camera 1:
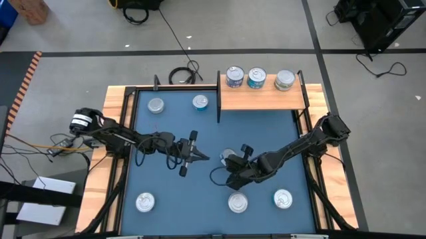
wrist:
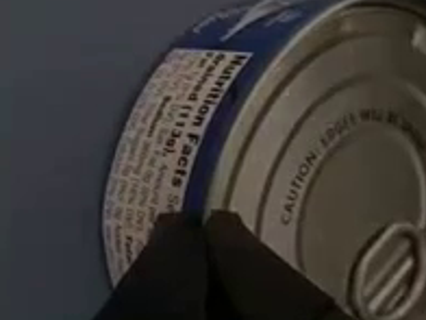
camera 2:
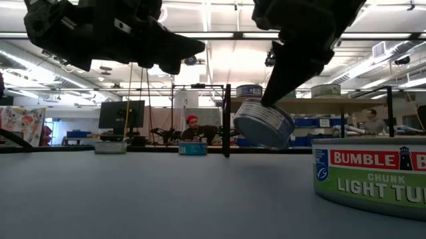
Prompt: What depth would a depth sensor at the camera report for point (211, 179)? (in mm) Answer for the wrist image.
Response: 108 mm.

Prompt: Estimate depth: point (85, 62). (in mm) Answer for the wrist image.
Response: 203 mm.

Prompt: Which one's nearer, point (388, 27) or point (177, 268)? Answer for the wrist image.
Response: Point (177, 268).

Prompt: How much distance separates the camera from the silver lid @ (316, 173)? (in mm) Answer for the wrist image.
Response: 120 mm.

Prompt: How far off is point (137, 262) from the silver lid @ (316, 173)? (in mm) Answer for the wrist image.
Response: 44 mm.

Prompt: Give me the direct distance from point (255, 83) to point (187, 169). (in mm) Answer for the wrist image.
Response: 17 mm.

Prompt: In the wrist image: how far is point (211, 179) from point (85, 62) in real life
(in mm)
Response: 107 mm.

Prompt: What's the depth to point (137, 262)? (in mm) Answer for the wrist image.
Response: 86 mm.

